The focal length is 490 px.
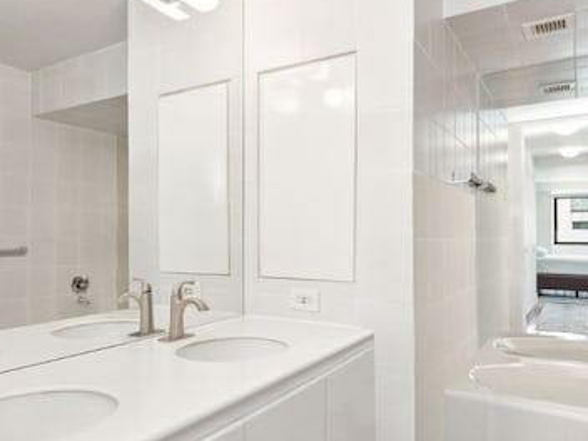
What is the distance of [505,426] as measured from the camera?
2.10m

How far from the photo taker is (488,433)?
2.14 metres

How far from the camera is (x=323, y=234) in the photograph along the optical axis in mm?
1918

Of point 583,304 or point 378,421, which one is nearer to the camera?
point 378,421

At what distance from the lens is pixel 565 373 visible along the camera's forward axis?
2709mm

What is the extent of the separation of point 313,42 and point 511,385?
6.99 ft

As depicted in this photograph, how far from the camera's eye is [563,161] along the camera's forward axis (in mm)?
5296

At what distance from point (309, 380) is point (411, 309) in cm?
56

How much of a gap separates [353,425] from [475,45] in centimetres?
189

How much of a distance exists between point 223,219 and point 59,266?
2.76 ft

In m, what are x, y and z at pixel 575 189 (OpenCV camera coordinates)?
(2.89, -0.31, 5.53)

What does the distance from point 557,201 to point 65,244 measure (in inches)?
248

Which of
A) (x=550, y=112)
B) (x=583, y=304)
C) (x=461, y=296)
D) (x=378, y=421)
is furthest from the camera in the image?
(x=583, y=304)

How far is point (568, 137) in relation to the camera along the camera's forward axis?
4483 millimetres

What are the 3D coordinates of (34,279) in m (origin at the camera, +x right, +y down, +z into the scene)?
(-0.65, 0.15, 1.16)

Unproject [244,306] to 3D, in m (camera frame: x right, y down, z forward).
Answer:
(-0.21, 0.36, 2.05)

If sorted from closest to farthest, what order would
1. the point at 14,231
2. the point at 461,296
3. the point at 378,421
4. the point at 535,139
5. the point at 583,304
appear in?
the point at 14,231
the point at 378,421
the point at 461,296
the point at 535,139
the point at 583,304

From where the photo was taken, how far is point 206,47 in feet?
6.42

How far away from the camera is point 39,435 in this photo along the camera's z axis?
3.23ft

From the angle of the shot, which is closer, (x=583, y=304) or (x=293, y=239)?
(x=293, y=239)

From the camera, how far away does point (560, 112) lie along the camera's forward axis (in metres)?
3.81

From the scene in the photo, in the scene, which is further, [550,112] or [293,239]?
[550,112]

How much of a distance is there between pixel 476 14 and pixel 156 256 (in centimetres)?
166
